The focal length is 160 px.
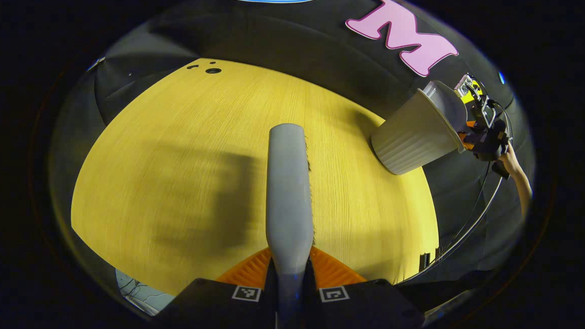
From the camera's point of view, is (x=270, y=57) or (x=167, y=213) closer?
(x=167, y=213)

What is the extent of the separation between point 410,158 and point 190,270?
53.5 cm

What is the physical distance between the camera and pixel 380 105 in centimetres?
58.7

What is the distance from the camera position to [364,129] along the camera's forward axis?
0.51 metres

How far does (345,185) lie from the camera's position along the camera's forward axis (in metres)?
0.33

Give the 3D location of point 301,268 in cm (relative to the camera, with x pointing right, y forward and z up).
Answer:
(0.7, 9.2, -8.3)

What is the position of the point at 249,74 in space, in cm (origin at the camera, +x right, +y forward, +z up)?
(-14.7, 46.6, 35.9)

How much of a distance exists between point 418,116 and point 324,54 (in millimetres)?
383

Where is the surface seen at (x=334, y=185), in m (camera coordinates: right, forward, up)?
(0.084, 0.313, -0.048)

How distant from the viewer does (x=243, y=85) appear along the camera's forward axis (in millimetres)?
408

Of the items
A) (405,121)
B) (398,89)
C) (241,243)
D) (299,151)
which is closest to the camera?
(299,151)

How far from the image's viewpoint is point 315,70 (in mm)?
507

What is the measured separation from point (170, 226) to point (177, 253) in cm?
4.5

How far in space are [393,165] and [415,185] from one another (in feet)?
0.64

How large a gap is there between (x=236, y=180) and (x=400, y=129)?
411 mm

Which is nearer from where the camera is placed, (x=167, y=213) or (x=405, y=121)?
(x=167, y=213)

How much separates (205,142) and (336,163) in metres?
0.28

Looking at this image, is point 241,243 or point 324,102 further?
point 324,102

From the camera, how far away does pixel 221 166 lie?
24.9cm

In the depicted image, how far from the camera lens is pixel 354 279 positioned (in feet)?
0.24

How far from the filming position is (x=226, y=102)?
0.34 metres

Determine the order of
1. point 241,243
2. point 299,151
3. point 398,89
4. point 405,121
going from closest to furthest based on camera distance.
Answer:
1. point 299,151
2. point 241,243
3. point 405,121
4. point 398,89

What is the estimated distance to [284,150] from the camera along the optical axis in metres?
0.14
